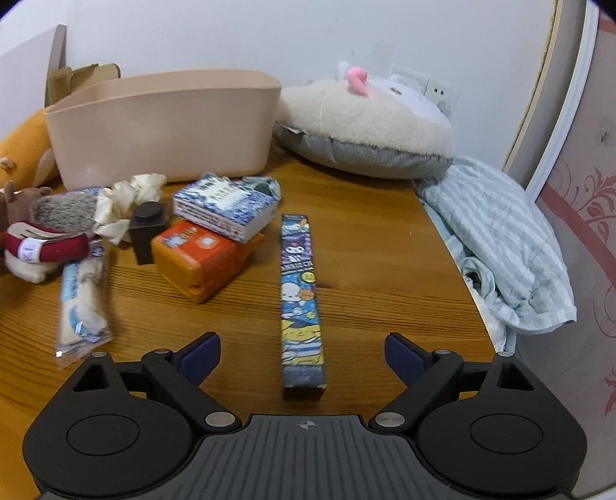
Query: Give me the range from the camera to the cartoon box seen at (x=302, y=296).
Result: 189 millimeters from the camera.
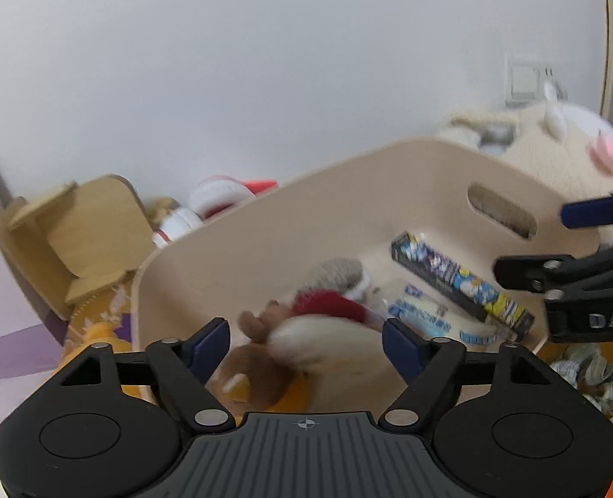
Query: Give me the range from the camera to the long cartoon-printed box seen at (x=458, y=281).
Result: 263 millimeters from the camera.
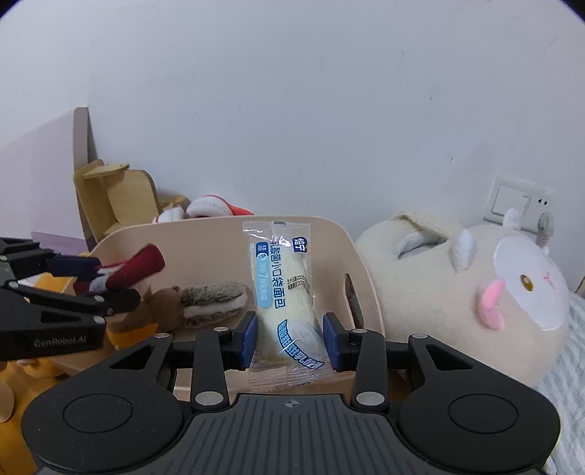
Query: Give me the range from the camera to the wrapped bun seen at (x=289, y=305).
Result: 139 millimeters from the camera.
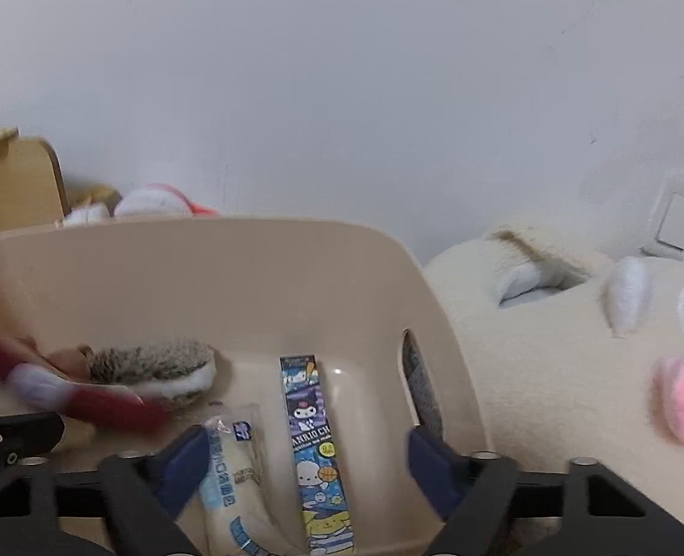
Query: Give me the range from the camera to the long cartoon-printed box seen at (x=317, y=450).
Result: 238 millimeters from the camera.
